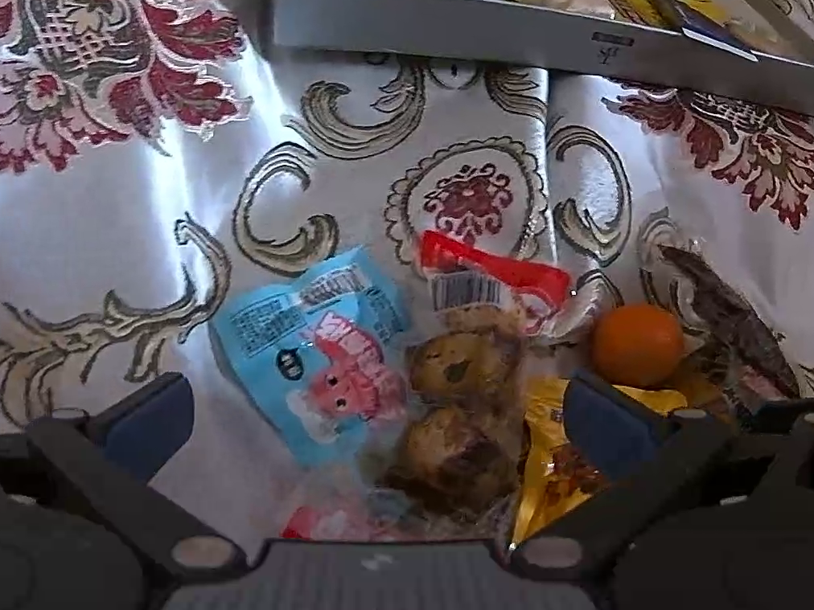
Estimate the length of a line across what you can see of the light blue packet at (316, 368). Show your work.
Physical size ~ 5.7 cm
Opposite edges: (251, 396), (403, 332)
Apparent size = sqrt((403 - 251)**2 + (396 - 332)**2) = 165 px
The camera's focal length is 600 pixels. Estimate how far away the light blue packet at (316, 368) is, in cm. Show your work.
Depth = focal length * physical size / apparent size = 600 * 5.7 / 165 = 20.7 cm
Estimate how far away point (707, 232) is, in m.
0.256
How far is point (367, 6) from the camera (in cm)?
26.5
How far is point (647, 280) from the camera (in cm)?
24.0
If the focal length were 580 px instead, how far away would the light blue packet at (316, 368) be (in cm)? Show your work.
Depth = focal length * physical size / apparent size = 580 * 5.7 / 165 = 20.0 cm
